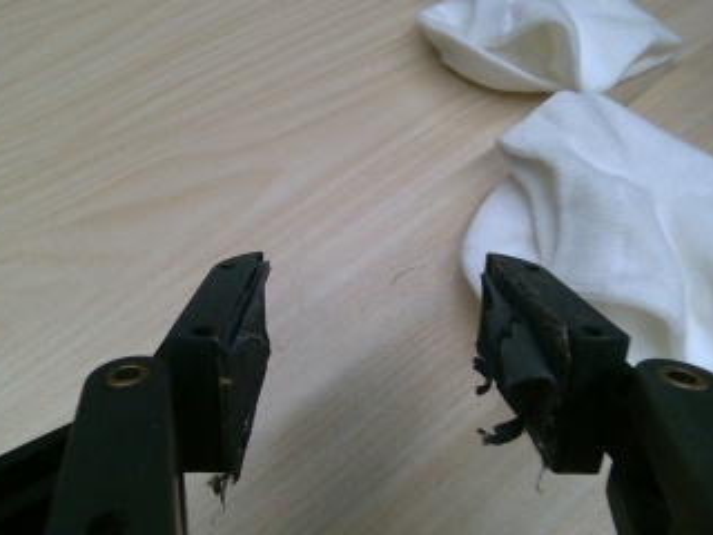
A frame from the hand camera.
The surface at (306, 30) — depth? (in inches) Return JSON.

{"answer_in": 8.4}

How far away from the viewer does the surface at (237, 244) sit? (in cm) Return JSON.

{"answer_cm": 15.0}

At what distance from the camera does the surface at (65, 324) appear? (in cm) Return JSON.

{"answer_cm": 13.2}

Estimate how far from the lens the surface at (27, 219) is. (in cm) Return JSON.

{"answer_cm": 15.1}

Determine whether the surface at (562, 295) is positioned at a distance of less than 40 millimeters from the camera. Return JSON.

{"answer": false}

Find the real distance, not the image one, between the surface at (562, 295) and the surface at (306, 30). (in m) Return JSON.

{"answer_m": 0.180}

